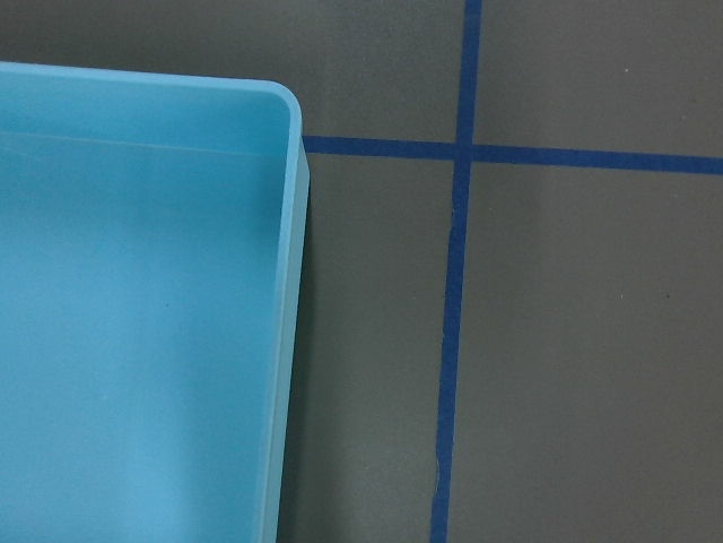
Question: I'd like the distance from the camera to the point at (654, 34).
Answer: 313 millimeters.

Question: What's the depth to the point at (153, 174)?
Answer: Depth: 318 millimeters.

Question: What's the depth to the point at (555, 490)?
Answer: Approximately 317 millimeters.

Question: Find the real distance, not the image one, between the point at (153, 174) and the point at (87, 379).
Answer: Roughly 132 millimeters in a straight line.

